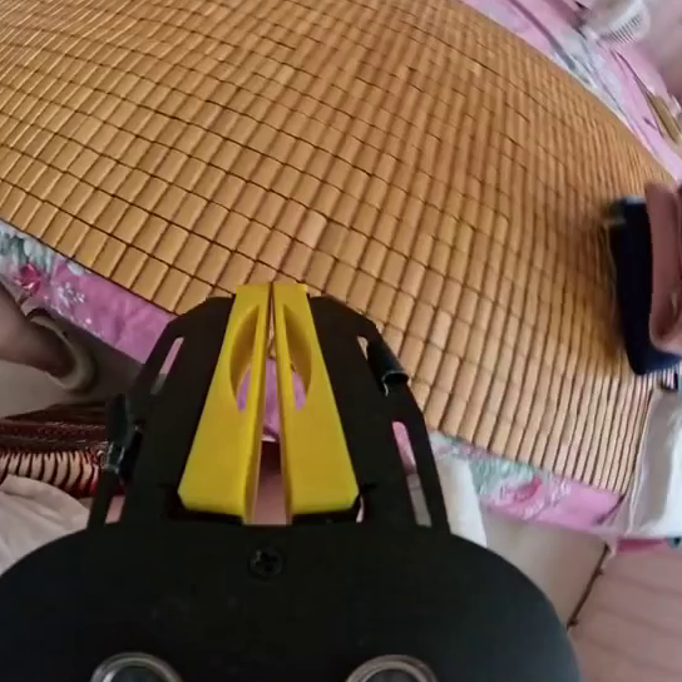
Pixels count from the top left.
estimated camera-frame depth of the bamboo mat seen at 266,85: 15.0 in
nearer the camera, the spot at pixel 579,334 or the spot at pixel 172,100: the spot at pixel 172,100
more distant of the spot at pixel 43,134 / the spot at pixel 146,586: the spot at pixel 43,134
